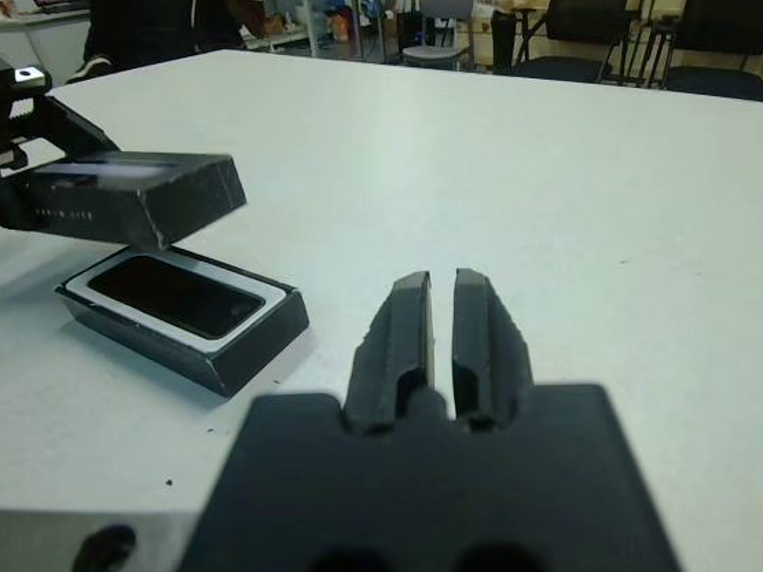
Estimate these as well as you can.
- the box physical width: 5.4 centimeters
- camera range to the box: 16.3 centimeters
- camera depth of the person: 139.6 centimeters
